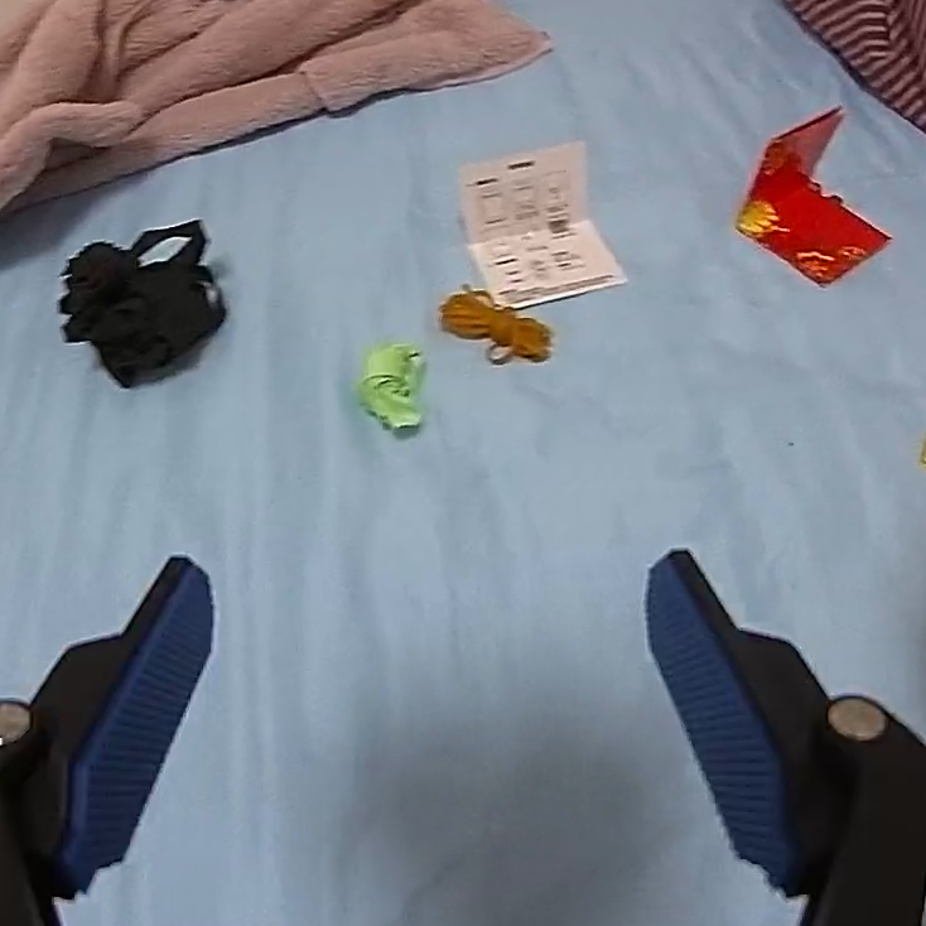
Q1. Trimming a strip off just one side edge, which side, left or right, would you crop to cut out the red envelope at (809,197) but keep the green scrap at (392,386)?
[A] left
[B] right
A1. B

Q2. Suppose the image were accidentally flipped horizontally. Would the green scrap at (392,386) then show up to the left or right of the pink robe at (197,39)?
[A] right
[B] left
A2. B

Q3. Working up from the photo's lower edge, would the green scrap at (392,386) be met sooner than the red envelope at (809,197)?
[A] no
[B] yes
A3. B

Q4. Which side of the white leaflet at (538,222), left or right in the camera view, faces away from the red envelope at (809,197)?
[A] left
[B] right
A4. A

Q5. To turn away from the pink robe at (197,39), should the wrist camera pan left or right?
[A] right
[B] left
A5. A

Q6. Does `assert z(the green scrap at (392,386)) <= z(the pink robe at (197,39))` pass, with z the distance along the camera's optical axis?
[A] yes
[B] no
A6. A

